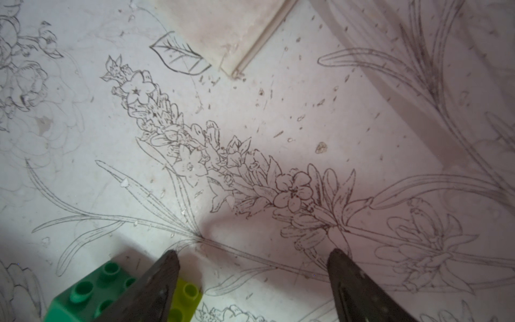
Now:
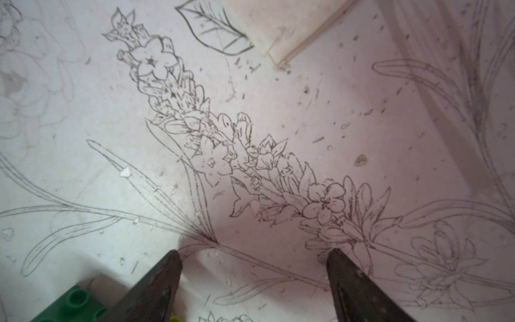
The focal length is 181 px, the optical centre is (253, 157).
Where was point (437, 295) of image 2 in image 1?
[427, 277]
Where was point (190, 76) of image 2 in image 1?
[166, 97]
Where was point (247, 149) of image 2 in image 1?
[217, 151]
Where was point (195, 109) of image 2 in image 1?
[172, 123]
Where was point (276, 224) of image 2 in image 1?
[251, 215]
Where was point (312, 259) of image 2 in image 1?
[289, 247]
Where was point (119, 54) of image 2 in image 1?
[113, 90]
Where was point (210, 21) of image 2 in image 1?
[176, 51]
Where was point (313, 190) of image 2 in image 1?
[280, 181]
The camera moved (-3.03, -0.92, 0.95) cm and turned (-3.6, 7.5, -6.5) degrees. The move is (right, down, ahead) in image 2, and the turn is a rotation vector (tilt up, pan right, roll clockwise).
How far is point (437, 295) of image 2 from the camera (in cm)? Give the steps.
In image 1: (427, 277)
Lens distortion: small, but non-square pixels can throw off triangulation
Estimated depth ≈ 9.9 cm
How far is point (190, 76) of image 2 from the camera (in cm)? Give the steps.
In image 1: (166, 97)
Lens distortion: small
Corrected for the turn = (166, 97) rotated by (3.6, -7.5, 6.5) degrees = (141, 67)
Parallax in x = 141 - 190 = -49 px
Pixels from centre = 141 - 253 = -112 px
Depth = (focal length × move right - pixels from centre × move ahead) / parallax = (181 × (-3.03) - (-112) × 0.95) / (-49) = (-548.43 - (-106.4)) / (-49) = -442.03 / (-49) = 9.0 cm
